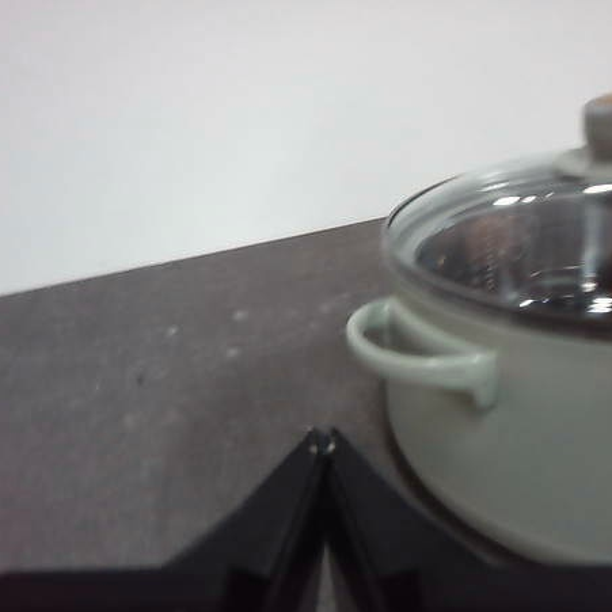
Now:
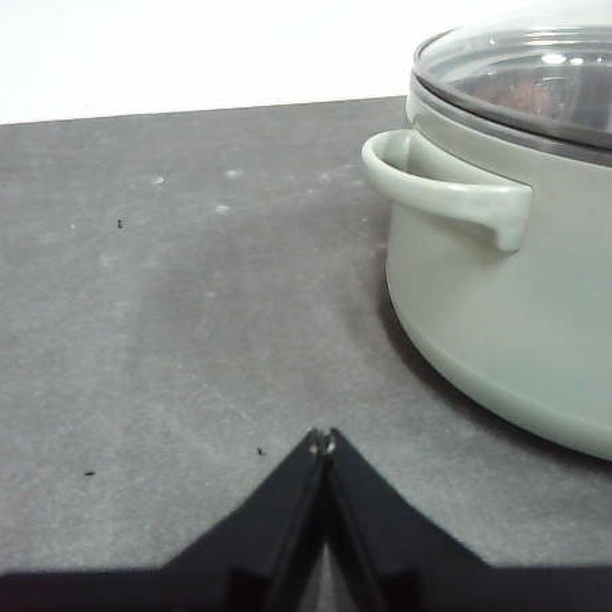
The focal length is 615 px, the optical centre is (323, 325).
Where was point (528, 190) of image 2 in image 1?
[496, 354]
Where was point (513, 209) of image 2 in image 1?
[485, 373]
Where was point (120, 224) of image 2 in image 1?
[140, 381]
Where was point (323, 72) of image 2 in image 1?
[315, 206]
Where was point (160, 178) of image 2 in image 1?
[174, 328]
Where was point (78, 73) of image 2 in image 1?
[92, 237]
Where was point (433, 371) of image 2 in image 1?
[444, 503]
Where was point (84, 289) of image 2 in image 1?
[111, 453]
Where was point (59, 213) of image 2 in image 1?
[83, 376]
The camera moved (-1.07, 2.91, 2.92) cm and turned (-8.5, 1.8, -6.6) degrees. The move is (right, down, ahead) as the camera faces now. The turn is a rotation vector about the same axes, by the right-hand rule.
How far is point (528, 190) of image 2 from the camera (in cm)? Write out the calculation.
In image 1: (496, 354)
Lens distortion: small
Corrected for the turn = (496, 354) rotated by (8.5, -1.8, 6.6) degrees = (476, 281)
Parallax in y = 281 - 190 = 91 px
Pixels from centre = 281 - 325 = -44 px
Depth = (focal length × move down - pixels from centre × move ahead) / parallax = (615 × 2.91 - (-44) × 2.92) / 91 = (1789.65 - (-128.48)) / 91 = 1918.13 / 91 = 21.1 cm
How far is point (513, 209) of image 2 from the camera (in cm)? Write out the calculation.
In image 1: (485, 373)
Lens distortion: small
Corrected for the turn = (485, 373) rotated by (8.5, -1.8, 6.6) degrees = (463, 299)
Parallax in y = 299 - 209 = 90 px
Pixels from centre = 299 - 325 = -26 px
Depth = (focal length × move down - pixels from centre × move ahead) / parallax = (615 × 2.91 - (-26) × 2.92) / 90 = (1789.65 - (-75.92)) / 90 = 1865.57 / 90 = 20.7 cm
